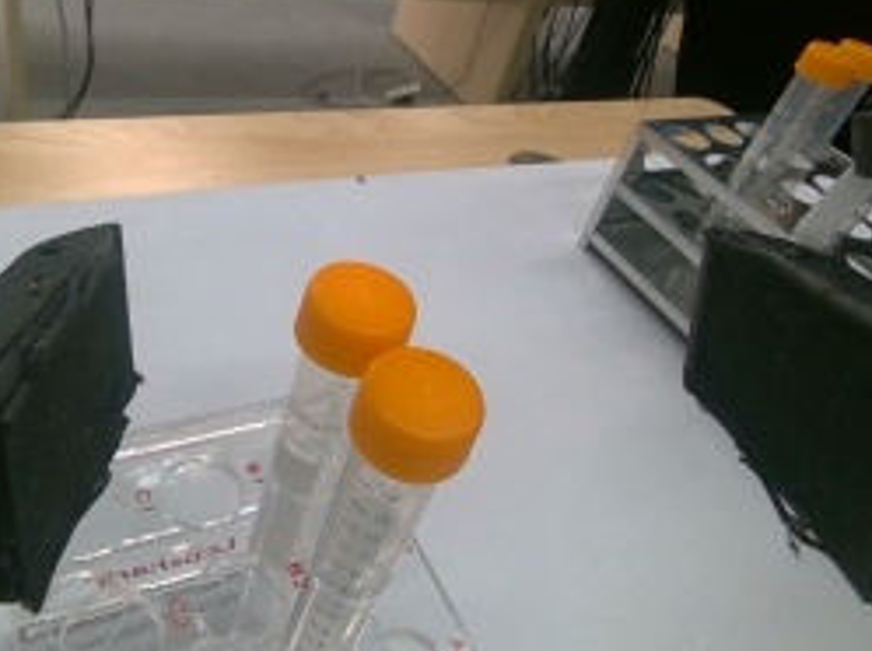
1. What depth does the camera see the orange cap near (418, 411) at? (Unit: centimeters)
12 cm.
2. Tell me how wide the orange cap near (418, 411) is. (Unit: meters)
0.02 m.
